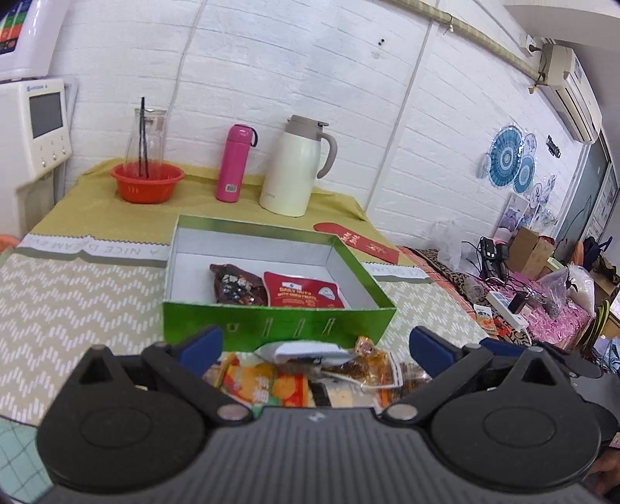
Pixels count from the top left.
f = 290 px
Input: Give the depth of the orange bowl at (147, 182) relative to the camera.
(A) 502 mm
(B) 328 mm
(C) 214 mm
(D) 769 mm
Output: A
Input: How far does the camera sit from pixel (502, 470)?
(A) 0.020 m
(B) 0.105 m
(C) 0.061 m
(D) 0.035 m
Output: D
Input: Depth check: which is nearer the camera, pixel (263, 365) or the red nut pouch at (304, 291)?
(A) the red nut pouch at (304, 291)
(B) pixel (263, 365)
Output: B
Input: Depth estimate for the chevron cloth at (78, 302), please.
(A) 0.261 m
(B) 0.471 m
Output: A
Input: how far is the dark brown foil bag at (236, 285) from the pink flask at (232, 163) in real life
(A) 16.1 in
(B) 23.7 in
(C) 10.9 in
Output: A
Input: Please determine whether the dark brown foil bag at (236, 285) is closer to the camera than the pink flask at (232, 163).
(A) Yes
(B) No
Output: A
